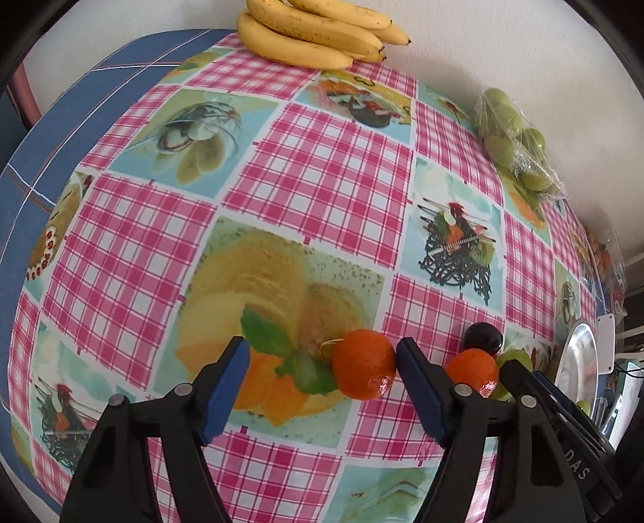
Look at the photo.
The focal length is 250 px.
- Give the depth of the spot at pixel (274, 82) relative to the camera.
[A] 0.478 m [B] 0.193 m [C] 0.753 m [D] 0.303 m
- B
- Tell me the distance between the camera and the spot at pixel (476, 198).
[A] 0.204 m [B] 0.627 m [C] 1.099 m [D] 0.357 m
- A
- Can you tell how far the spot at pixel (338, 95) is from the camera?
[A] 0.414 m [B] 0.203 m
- B
